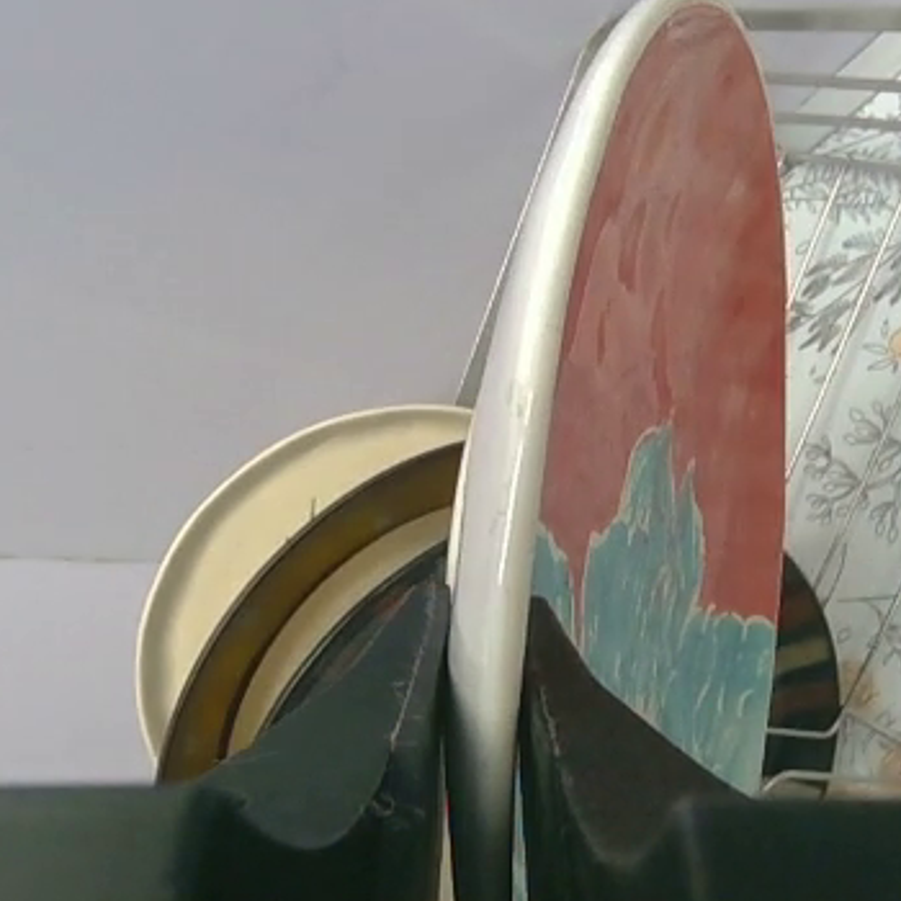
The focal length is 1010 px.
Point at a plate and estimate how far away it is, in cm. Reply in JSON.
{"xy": [263, 505], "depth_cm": 37.6}
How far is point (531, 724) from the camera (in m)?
0.097
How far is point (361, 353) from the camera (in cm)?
49.8
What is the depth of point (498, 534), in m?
0.118
